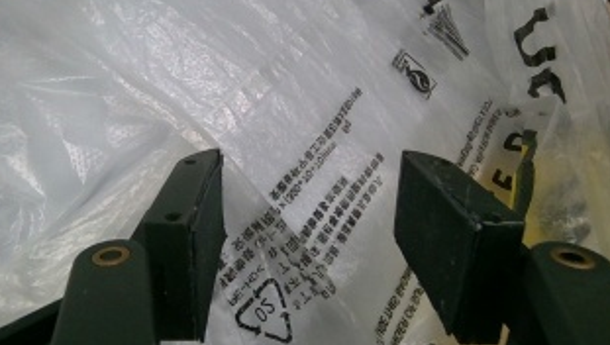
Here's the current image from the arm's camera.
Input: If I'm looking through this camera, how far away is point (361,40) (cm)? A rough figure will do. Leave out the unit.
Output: 17
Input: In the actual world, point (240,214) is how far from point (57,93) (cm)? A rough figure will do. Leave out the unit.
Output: 6
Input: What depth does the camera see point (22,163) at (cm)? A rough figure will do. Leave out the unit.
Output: 10
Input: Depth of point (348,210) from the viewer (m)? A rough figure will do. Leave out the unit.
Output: 0.15
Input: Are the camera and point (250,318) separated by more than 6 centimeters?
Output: Yes
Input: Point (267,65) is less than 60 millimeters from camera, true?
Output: No
